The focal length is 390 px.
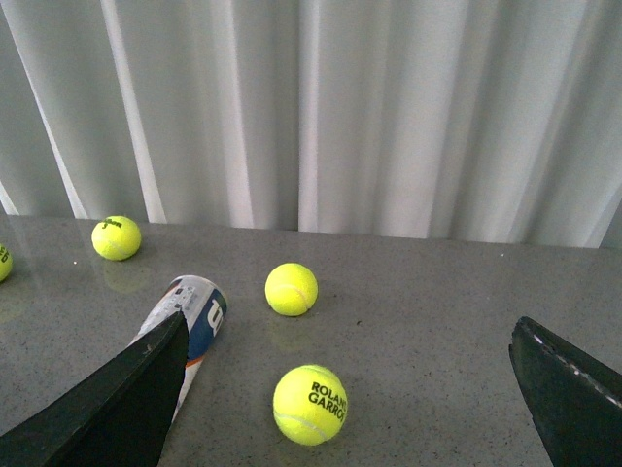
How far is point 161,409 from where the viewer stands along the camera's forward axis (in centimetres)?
8.7

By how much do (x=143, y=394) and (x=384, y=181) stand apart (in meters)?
0.628

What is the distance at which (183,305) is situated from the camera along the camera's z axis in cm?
41.2

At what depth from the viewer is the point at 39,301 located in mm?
529

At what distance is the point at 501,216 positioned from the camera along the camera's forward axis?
676 mm

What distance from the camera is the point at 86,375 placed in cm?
42.1

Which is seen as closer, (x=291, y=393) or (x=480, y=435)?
(x=291, y=393)

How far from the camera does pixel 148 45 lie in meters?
0.559

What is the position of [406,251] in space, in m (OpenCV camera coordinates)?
(0.162, 0.023, 0.660)

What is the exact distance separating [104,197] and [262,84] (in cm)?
38.1

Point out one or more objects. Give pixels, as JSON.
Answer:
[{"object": "tennis can", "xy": [192, 324]}]

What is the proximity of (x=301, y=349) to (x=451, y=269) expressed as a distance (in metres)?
0.295

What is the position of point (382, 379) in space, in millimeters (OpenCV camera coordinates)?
(78, 155, 423)

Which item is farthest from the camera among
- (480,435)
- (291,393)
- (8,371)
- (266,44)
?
(266,44)

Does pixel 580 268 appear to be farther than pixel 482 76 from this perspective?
Yes

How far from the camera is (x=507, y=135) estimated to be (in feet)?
2.009

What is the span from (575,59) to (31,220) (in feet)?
3.097

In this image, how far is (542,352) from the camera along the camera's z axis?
8.6cm
